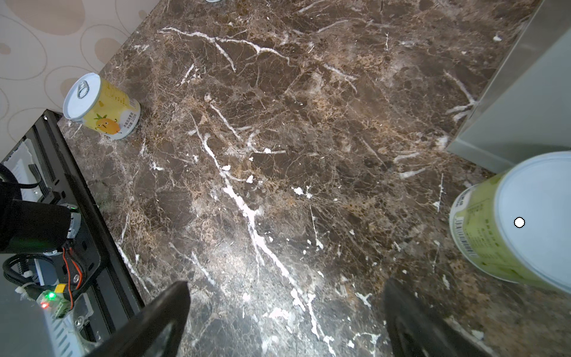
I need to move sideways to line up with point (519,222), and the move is one hundred thirty-eight millimetres to the right.
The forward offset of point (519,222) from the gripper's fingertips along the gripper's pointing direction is twenty-nine millimetres.
